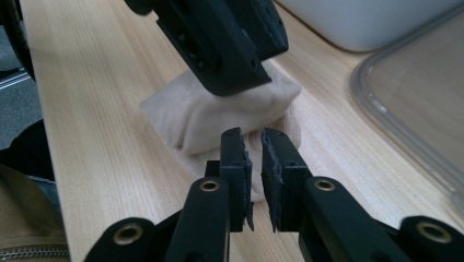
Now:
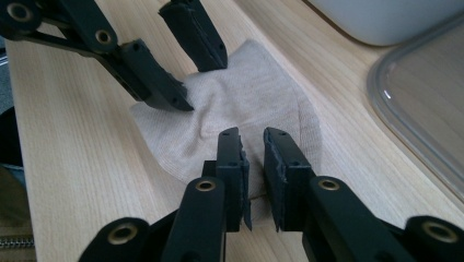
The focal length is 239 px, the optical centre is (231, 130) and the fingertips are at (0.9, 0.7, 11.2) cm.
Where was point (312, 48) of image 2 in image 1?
[302, 56]
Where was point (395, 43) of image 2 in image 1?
[374, 48]
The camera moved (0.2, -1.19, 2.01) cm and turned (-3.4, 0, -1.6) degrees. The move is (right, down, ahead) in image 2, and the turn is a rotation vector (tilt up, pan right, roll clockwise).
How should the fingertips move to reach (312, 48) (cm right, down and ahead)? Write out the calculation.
Same point in image 1: (302, 56)
Lens distortion: small
Corrected for the turn = (302, 56) rotated by (3.4, 0, 1.6) degrees = (306, 42)
Parallax in x = 306 - 312 = -6 px, too small to triangulate
Depth by eye ≈ 16.7 cm
Right of the camera = (x - centre x) × depth / focal length = (312 - 231) × 16.7 / 239 = 5.7 cm
Down from the camera = (y - centre y) × depth / focal length = (48 - 130) × 16.7 / 239 = -5.7 cm
From the fingertips = (right, down, depth) - fingertips = (5.7, -5.7, 16.7) - (0.9, 0.7, 11.2) = (4.8, -6.4, 5.5) cm
Between the fingers? no
